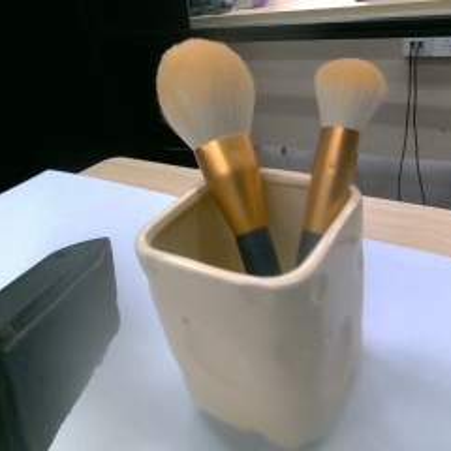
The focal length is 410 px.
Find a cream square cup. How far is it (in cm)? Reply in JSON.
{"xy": [264, 333], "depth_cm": 14.7}
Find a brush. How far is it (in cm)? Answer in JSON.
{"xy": [205, 81], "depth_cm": 18.2}
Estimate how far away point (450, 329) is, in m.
0.244
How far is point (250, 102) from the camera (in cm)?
19.8
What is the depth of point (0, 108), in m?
1.193
